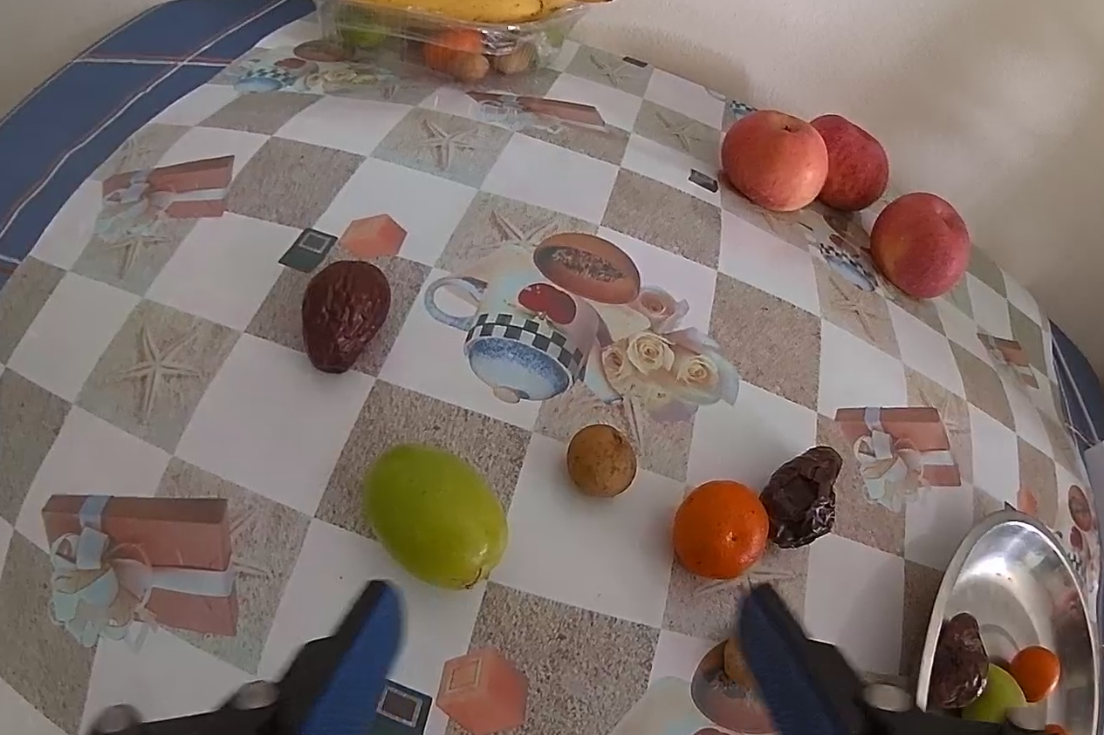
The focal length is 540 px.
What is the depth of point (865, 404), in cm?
26.3
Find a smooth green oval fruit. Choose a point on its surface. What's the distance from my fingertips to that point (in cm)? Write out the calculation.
Where the fingertips would meet: pixel (563, 581), depth ≈ 13.1 cm
Smooth green oval fruit: pixel (432, 511), depth ≈ 15.5 cm
Forward = object depth − fingertip depth = 15.5 − 13.1 = 2.4 cm
Right of the fingertips ≈ -3.9 cm
Down from the fingertips ≈ -1.4 cm
Distance = √(forward² + right² + down²) = √(2.4² + (-3.9)² + (-1.4)²) = 4.8 cm
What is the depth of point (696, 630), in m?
0.195
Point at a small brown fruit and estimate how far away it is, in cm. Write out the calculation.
Position in the image: (601, 463)
Edges: (602, 424), (602, 496)
Size in pixels = 496 − 424 = 72 px
True size ≈ 2.6 cm
Depth = focal length × true size / size in pixels = 540 × 2.6 / 72 = 19.5 cm
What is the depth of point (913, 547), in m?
0.238
